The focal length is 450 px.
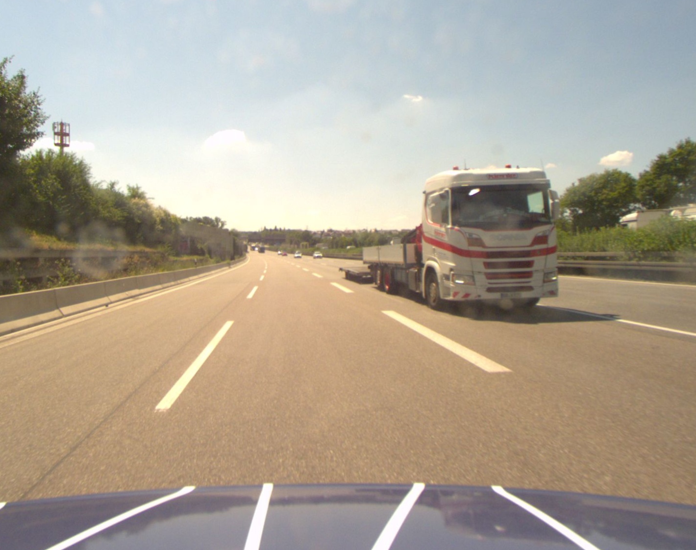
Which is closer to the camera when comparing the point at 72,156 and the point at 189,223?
the point at 72,156

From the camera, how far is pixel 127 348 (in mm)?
7750

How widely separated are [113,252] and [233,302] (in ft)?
25.5

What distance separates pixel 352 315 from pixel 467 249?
3.63 meters

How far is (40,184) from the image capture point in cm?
1270

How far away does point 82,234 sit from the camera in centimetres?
1867

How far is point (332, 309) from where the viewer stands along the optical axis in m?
13.4

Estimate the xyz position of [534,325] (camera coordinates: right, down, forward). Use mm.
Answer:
(3775, 1043, 10401)

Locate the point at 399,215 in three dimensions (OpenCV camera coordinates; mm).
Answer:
(1429, -1909, 14657)

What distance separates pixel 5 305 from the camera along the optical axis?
8.79 metres

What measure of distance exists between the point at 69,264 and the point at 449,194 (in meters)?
12.8

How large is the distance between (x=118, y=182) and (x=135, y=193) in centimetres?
401

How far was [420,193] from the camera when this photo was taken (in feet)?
43.1

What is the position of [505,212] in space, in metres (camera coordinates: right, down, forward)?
(4.19, -1.78, 13.51)

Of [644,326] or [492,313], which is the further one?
[492,313]

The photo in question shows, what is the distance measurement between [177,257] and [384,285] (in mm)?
20810

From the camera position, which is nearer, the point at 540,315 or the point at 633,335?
the point at 633,335

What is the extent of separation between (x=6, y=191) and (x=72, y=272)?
3.57 metres

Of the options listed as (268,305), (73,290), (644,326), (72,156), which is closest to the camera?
(644,326)

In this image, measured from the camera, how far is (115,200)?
2265 cm

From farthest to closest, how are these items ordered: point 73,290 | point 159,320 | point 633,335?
point 73,290
point 159,320
point 633,335

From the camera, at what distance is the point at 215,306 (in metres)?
14.4

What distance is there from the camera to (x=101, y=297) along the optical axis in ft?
46.0
